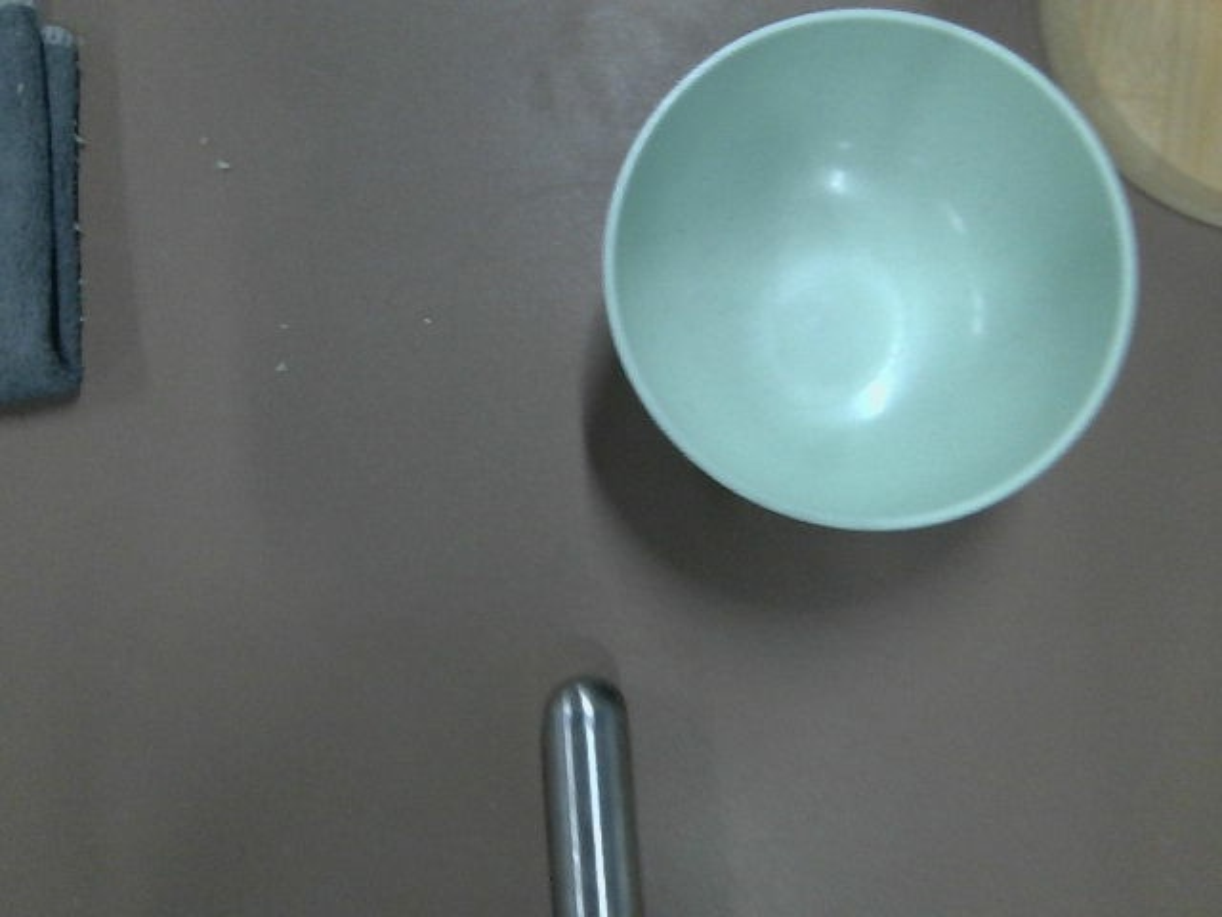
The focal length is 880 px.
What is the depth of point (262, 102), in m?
0.280
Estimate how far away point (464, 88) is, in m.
0.282
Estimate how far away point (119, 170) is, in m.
0.277
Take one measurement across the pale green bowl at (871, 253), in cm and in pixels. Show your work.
Real size ≈ 13.4 cm
Edges: (606, 270), (1135, 270)
Size in the image = 1135 − 606 = 529 px
